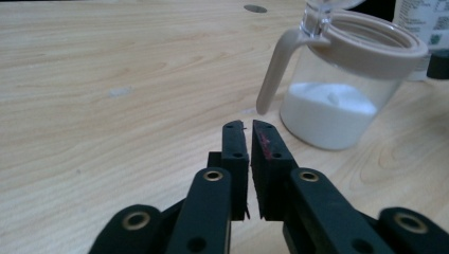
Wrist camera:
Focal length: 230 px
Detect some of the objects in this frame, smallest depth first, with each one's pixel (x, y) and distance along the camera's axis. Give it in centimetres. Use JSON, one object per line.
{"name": "black plastic part", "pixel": [407, 231], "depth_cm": 6.3}
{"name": "black plastic part", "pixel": [333, 224], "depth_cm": 6.3}
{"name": "black plastic part", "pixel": [136, 229], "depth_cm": 6.4}

